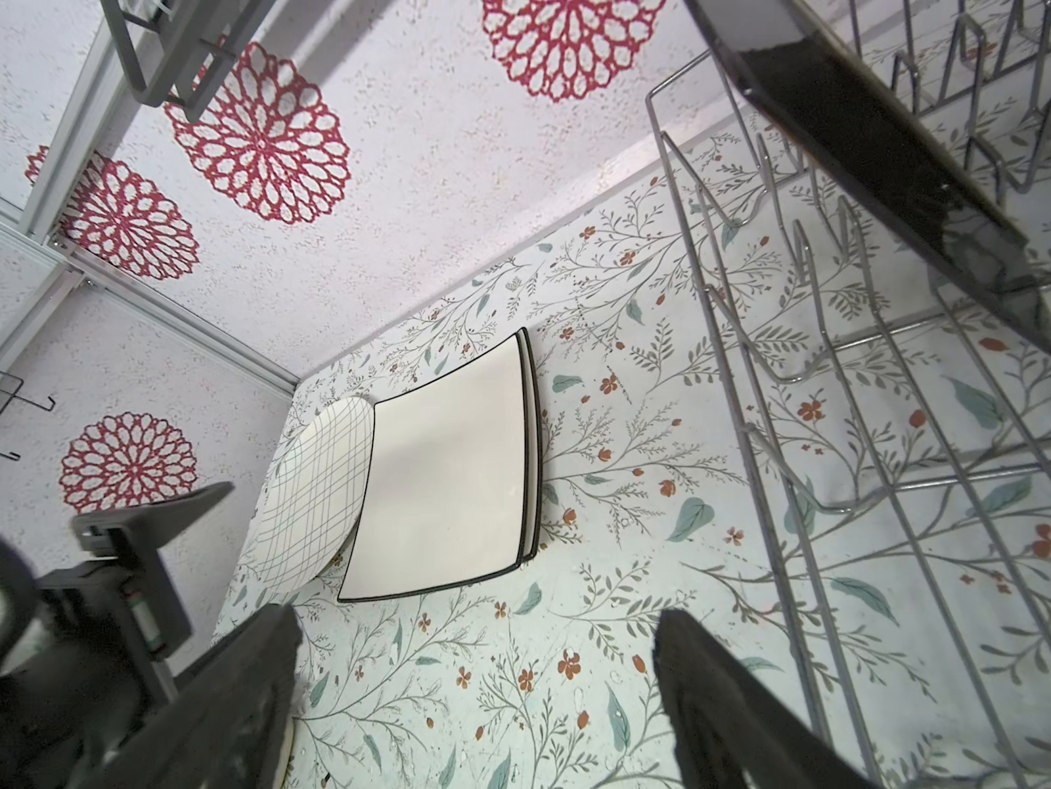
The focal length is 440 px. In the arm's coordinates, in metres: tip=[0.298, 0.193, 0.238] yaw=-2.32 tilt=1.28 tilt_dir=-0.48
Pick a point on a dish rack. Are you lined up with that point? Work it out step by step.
Dish rack: pixel (889, 495)
Where the gripper would land if it went straight down: (767, 722)
Offset right in the image ≈ 0.092 m
Offset up in the image ≈ 0.077 m
Image right, in the arm's axes = (cos(yaw), sin(yaw)) = (cos(-2.32), sin(-2.32)) = (-0.681, -0.732)
Image up, in the arm's axes = (-sin(yaw), cos(yaw)) = (0.732, -0.681)
Move = offset right × image right + offset up × image up = 0.092 × (-0.681, -0.732) + 0.077 × (0.732, -0.681) = (-0.006, -0.120) m
Target = tip + move = (0.298, 0.193) + (-0.006, -0.120) = (0.292, 0.073) m
Distance to move = √((-0.006)² + (-0.120)²) = 0.120 m
Lined up (within 0.02 m)? 0.120 ≥ 0.02, so no
